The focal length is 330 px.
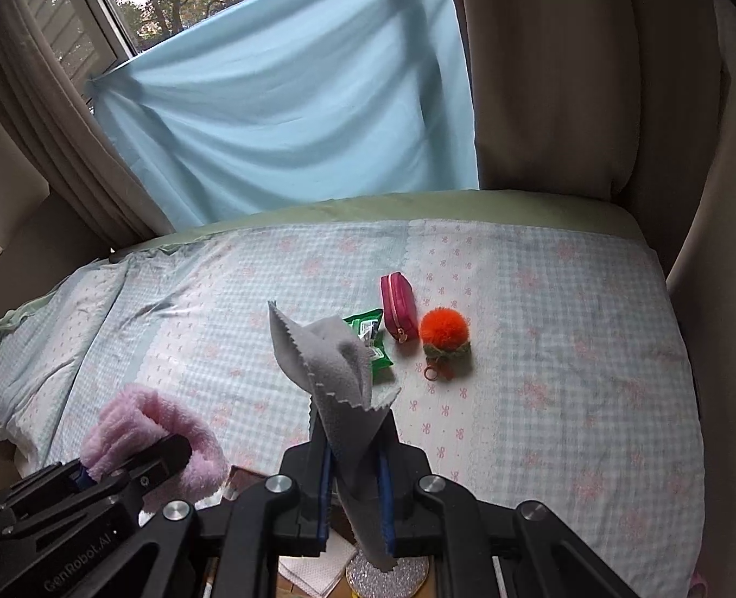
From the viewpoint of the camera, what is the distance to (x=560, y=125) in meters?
0.531

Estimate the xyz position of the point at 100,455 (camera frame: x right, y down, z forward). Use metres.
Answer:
(-0.125, 0.069, 0.105)

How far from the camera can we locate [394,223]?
712mm

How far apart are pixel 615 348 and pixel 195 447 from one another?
560 millimetres

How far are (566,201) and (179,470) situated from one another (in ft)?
2.683

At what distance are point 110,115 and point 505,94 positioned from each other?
131.5cm

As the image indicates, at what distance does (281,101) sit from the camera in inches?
32.92

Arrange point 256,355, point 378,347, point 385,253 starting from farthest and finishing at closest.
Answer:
point 385,253, point 256,355, point 378,347

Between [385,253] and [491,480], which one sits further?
[385,253]

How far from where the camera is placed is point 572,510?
305 millimetres

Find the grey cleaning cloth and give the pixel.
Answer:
(337,393)

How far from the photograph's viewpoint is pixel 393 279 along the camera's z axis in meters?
0.539

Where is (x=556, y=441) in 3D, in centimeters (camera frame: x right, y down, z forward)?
(26.2, 18.6, 37.2)

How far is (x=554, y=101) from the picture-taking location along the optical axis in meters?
0.496

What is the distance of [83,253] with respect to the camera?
107.0 centimetres

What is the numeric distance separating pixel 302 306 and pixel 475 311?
12.81 inches

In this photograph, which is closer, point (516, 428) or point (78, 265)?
point (516, 428)

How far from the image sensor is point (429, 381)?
0.484 m
